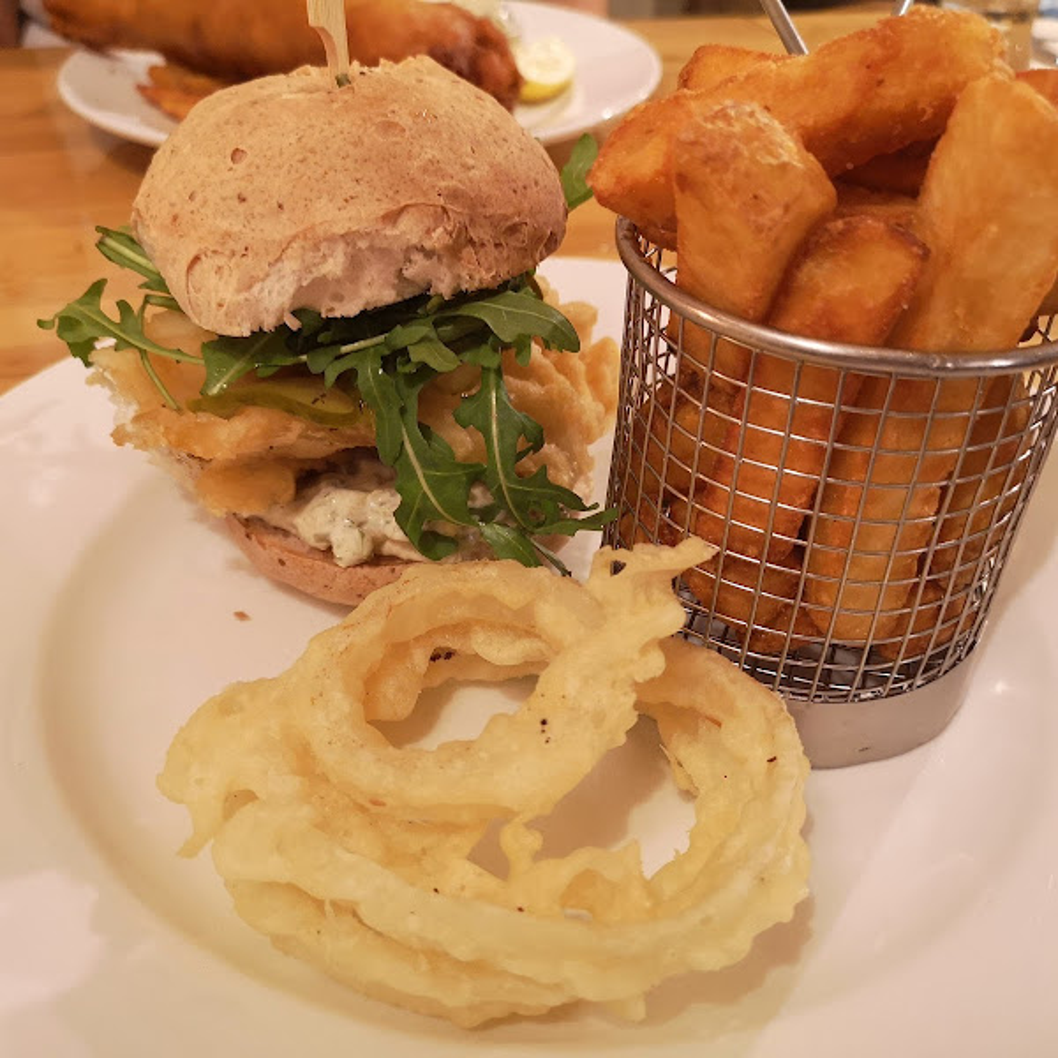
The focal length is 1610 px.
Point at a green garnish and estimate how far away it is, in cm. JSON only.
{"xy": [388, 392], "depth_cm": 34.5}
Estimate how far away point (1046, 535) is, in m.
0.384
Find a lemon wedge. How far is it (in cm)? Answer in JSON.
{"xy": [543, 67], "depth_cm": 61.2}
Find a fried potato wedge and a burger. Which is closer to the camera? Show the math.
Fried potato wedge: pixel (812, 103), depth ~ 29.0 cm
Burger: pixel (353, 328), depth ~ 35.1 cm
Depths: 29.0 < 35.1
Answer: fried potato wedge
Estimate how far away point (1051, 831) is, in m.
0.315
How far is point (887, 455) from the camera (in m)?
0.300
